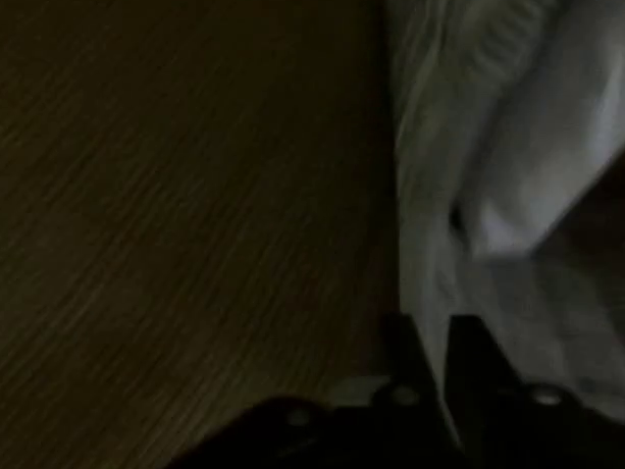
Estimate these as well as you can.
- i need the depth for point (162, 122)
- 28.0 centimeters
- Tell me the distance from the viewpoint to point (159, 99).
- 28.7 centimeters
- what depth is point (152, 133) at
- 27.6 centimeters
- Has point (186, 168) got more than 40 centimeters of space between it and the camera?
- no
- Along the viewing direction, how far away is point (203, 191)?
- 26.8 centimeters
